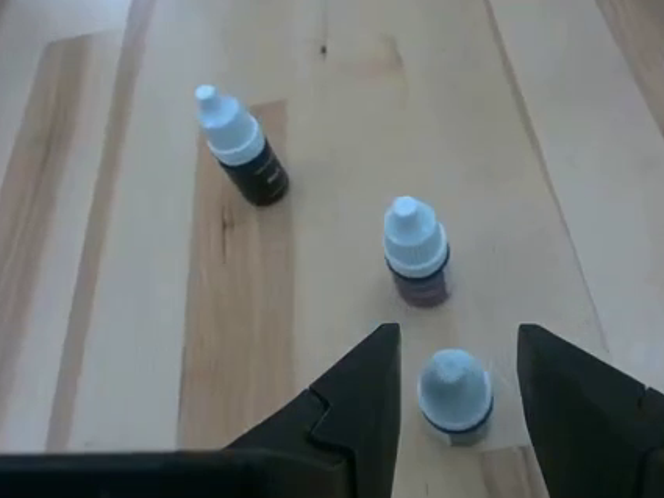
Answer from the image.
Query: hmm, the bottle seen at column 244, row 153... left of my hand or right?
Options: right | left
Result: left
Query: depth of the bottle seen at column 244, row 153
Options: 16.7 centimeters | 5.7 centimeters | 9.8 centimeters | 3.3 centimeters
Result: 16.7 centimeters
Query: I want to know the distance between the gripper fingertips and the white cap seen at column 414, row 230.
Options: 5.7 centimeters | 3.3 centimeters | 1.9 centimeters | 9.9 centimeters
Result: 3.3 centimeters
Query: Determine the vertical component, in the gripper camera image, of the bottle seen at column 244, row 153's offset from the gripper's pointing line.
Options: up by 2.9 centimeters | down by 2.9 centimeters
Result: up by 2.9 centimeters
